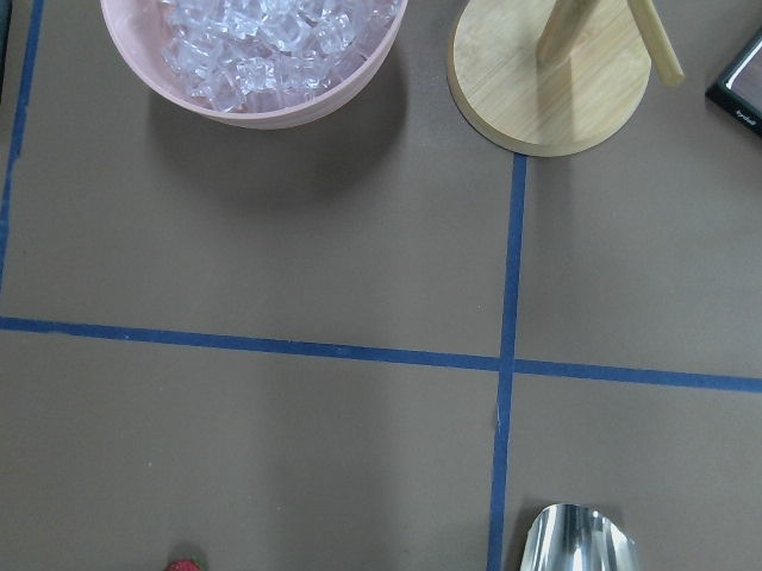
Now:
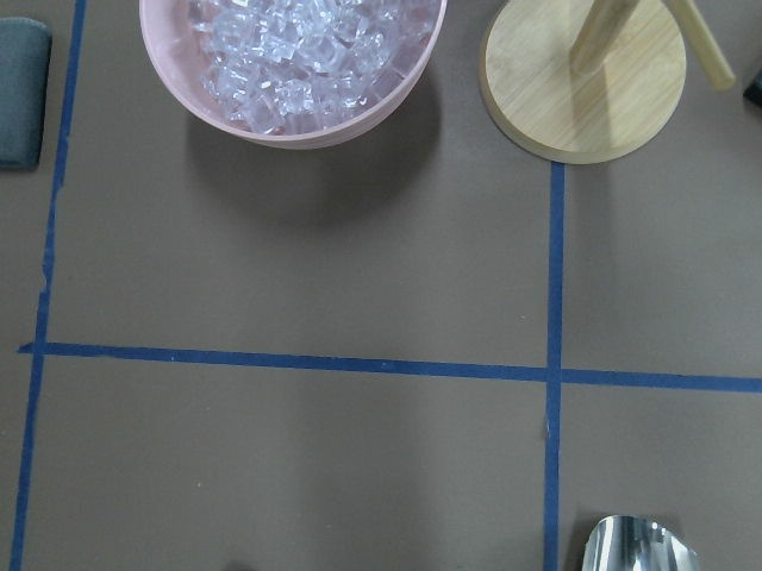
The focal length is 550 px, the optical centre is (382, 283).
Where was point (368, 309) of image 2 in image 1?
[326, 294]
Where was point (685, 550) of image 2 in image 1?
[624, 539]
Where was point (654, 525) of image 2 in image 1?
[595, 513]
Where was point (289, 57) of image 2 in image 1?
[253, 34]
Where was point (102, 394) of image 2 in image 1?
[54, 370]
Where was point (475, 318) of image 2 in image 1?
[432, 306]
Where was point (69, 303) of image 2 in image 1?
[22, 277]
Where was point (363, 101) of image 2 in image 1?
[327, 83]
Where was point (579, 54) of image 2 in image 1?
[545, 45]
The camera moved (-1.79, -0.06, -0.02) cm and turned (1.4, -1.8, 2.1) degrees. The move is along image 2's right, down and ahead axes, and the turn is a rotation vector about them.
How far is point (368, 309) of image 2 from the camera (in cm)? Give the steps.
Match in image 1: (326, 294)
Lens distortion: small
With the camera's turn undone = (326, 294) rotated by (-1.4, 1.8, -2.1) degrees = (344, 309)
Parallax in x = 344 − 368 = -24 px
Pixels from centre = 344 − 382 = -38 px
Depth = (focal length × move right − pixels from centre × move ahead) / parallax = (550 × (-1.79) − (-38) × (-0.02)) / (-24) = (-984.5 − 0.76) / (-24) = -985.26 / (-24) = 41.1 cm
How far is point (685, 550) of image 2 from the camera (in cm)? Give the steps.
Match in image 1: (624, 539)
Lens distortion: small
With the camera's turn undone = (624, 539) rotated by (-1.4, 1.8, -2.1) degrees = (658, 550)
Parallax in x = 658 − 685 = -27 px
Pixels from centre = 658 − 382 = 276 px
Depth = (focal length × move right − pixels from centre × move ahead) / parallax = (550 × (-1.79) − 276 × (-0.02)) / (-27) = (-984.5 − (-5.52)) / (-27) = -978.98 / (-27) = 36.3 cm
